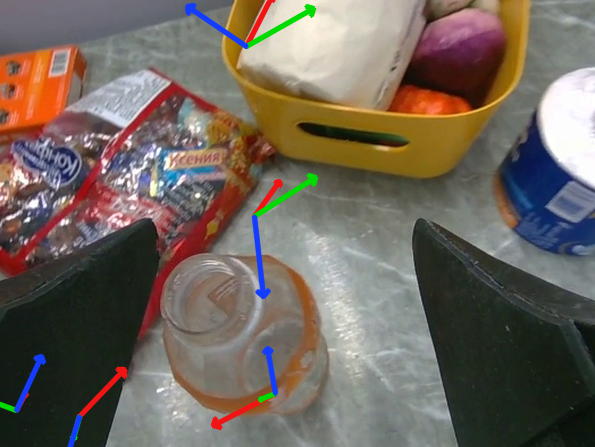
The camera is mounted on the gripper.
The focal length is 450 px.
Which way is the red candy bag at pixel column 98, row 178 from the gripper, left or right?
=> left
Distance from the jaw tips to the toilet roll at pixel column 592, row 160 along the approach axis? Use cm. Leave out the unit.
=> 10.1
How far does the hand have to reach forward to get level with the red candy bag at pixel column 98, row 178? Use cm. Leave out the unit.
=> 13.9
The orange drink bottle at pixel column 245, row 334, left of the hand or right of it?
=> left
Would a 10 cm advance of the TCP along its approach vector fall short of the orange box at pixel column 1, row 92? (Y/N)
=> Y
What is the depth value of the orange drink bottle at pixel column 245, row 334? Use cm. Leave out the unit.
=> 14.1
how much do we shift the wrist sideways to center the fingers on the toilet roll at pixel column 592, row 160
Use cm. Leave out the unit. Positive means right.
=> 18.5
